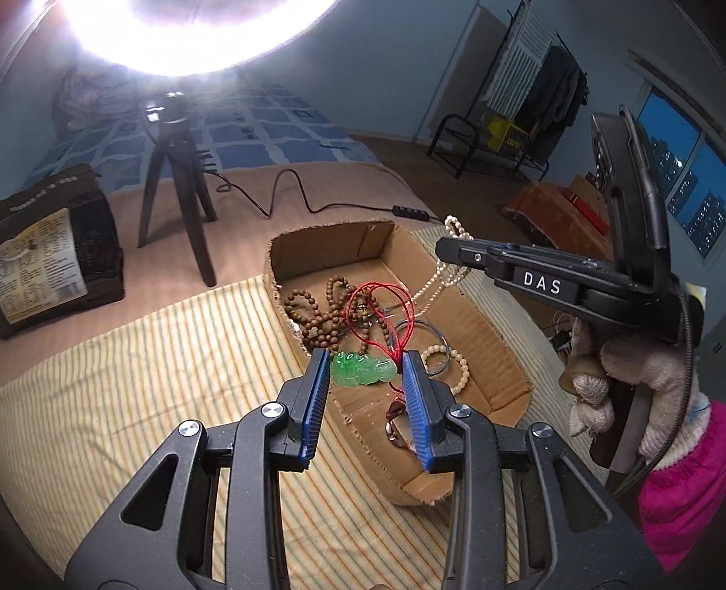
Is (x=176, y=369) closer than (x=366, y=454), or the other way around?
(x=366, y=454)

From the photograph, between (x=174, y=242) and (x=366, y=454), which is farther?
(x=174, y=242)

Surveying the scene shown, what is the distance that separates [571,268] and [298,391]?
0.375 ft

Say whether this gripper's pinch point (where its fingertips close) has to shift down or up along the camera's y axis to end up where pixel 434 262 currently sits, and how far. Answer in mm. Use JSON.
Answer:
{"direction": "up", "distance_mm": 62}

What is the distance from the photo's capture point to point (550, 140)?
1754 millimetres

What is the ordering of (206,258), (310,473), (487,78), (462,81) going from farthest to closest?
1. (462,81)
2. (487,78)
3. (206,258)
4. (310,473)

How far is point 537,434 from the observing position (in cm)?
6.0

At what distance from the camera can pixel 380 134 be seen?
1.762 metres

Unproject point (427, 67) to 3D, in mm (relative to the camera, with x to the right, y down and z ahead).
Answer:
(430, -1488, 1432)

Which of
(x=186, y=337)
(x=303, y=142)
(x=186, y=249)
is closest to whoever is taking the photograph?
(x=186, y=337)

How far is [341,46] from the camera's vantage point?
1.124 m

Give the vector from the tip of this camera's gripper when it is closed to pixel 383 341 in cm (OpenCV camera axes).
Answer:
(2.0, 2.2, 15.3)

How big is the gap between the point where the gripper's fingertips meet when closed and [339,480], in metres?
0.133

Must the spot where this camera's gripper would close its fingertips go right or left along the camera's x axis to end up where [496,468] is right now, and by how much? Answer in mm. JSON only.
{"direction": "right", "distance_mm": 32}

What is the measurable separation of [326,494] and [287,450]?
0.532ft

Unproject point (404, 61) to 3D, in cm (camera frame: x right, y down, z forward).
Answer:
(26.0, -143.8, 135.0)

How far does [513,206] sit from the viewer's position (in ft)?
4.771

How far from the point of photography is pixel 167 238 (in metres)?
0.291

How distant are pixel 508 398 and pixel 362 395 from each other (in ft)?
0.503

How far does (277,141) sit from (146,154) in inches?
12.45

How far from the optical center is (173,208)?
0.325 m

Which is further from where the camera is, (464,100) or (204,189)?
(464,100)

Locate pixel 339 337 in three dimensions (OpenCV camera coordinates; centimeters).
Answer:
(-2.4, 5.0, 26.9)

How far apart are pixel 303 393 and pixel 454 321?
9.53 inches

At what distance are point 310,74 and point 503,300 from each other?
59.80 inches

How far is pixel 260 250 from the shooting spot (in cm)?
32.6

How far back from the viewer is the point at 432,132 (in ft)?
6.317
